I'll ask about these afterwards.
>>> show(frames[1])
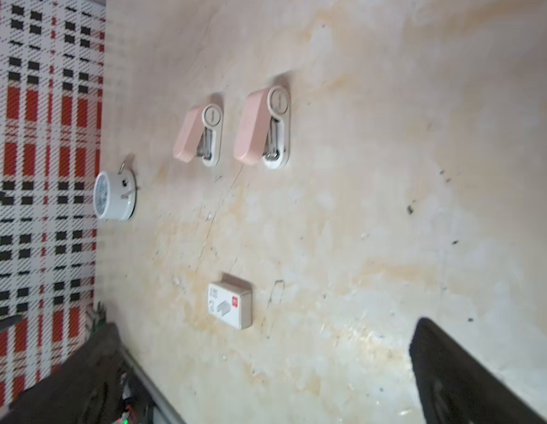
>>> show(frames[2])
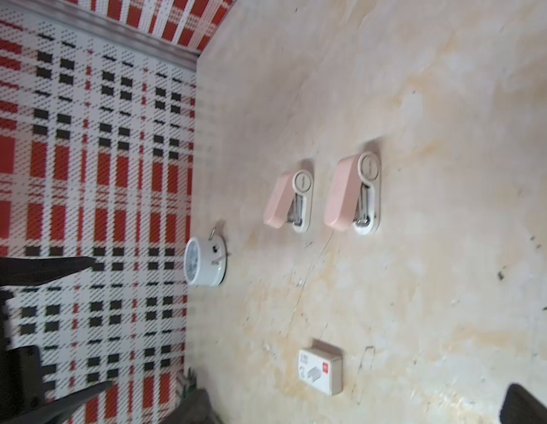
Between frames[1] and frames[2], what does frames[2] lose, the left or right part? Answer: right
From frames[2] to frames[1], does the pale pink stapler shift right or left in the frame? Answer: left
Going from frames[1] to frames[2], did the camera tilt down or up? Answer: up
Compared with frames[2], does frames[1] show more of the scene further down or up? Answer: down
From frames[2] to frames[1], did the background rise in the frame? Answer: yes
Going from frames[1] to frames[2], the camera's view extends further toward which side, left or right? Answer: left
